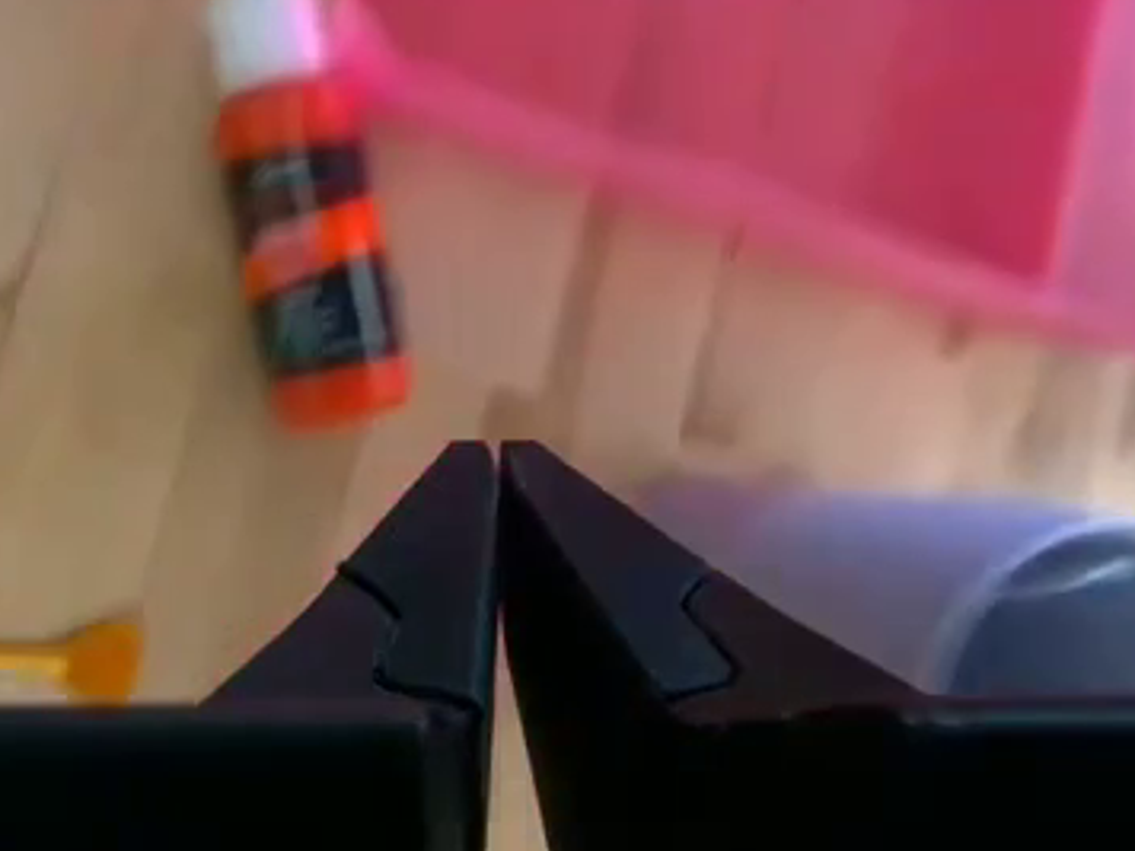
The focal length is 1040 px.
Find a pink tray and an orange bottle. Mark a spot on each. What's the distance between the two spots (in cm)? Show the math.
Pink tray: at (887, 1), depth ≈ 30.8 cm
Orange bottle: at (307, 218), depth ≈ 22.6 cm
Offset in the image plane ≈ 17.9 cm
Depth offset = 30.8 − 22.6 = 8.2 cm
Total distance = √(offset in the image plane² + depth offset²) = √(17.9² + 8.2²) = 19.7 cm
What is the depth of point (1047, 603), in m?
0.183
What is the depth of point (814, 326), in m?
0.298
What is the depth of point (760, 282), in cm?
29.3
